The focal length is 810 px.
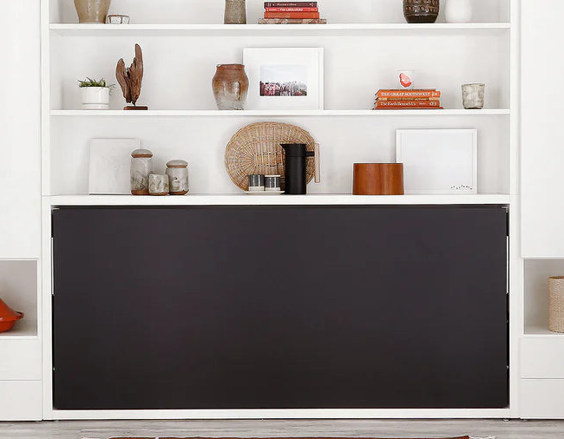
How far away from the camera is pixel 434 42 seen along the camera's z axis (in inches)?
152

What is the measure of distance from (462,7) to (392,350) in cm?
157

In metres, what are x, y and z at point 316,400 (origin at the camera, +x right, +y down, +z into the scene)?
(0.15, 0.79, 3.60)

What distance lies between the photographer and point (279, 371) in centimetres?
359

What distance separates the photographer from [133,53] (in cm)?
387

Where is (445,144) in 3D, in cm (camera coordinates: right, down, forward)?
(78, -36, 384)

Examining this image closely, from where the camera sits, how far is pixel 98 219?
3556mm

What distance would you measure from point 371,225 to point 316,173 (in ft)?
1.56

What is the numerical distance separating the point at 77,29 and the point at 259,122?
0.93 meters

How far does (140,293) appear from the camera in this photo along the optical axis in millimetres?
3568

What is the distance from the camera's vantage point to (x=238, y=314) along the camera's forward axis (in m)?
3.57

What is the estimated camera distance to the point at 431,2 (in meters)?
3.61

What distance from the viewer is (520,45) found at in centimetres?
351

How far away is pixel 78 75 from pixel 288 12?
1.07 metres

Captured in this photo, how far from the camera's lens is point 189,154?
12.8 feet

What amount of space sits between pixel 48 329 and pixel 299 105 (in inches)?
59.9

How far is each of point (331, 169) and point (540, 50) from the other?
109 cm

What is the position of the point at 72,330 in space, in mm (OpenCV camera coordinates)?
(-921, 489, 3583)
